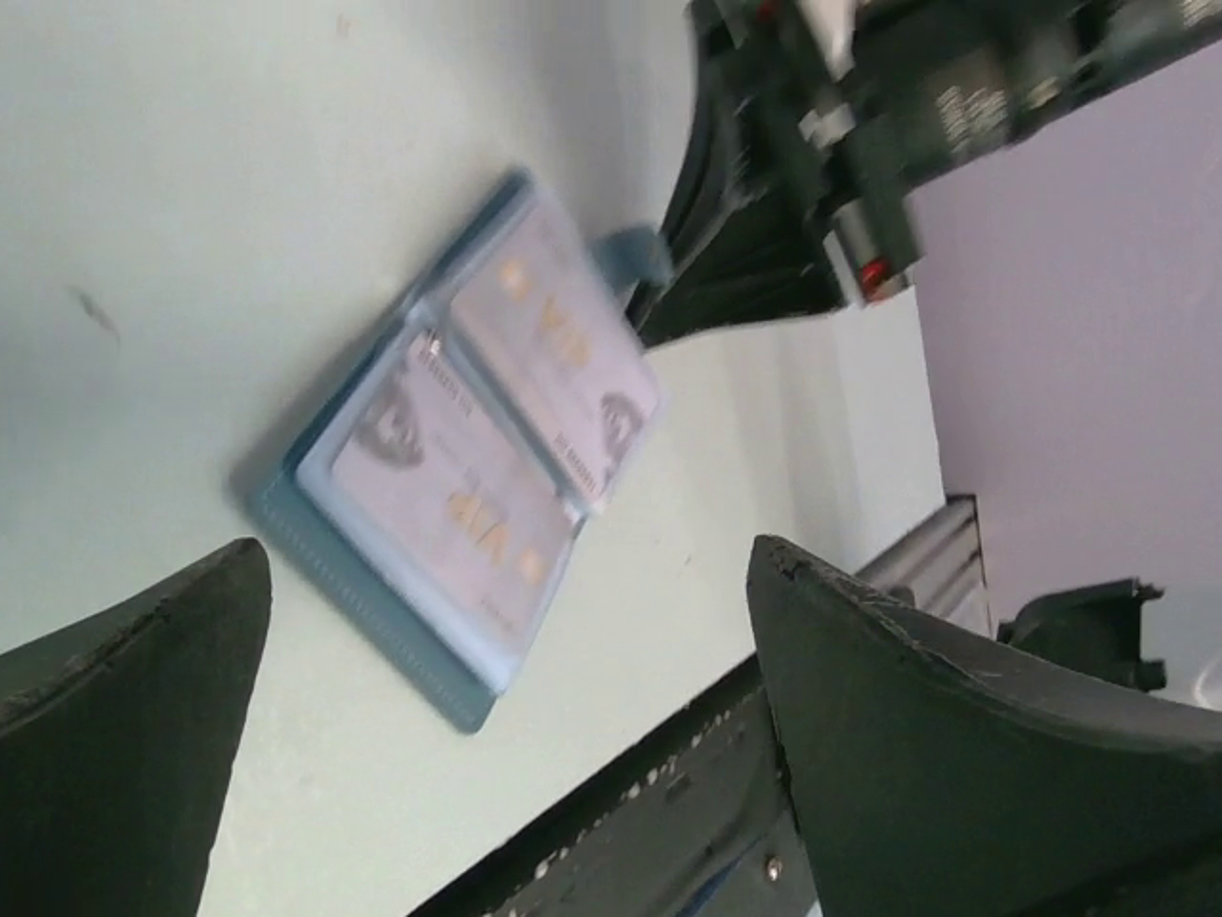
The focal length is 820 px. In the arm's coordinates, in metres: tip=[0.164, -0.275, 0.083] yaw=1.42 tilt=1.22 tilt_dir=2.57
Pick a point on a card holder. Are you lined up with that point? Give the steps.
Card holder: at (424, 505)
Spot straight below the gripper: (267, 566)
Error right in the image ≈ 0.041 m
Error up in the image ≈ 0.017 m
Image right, in the arm's axes = (cos(yaw), sin(yaw)) = (cos(1.42), sin(1.42)) = (0.150, 0.989)
Image up, in the arm's axes = (-sin(yaw), cos(yaw)) = (-0.989, 0.150)
Move = error right × image right + error up × image up = 0.041 × (0.150, 0.989) + 0.017 × (-0.989, 0.150) = (-0.011, 0.043) m
Target = tip + move = (0.164, -0.275) + (-0.011, 0.043) = (0.153, -0.232) m
Distance to move = √((-0.011)² + 0.043²) = 0.044 m
Lined up (within 0.02 m)? 0.044 ≥ 0.02, so no
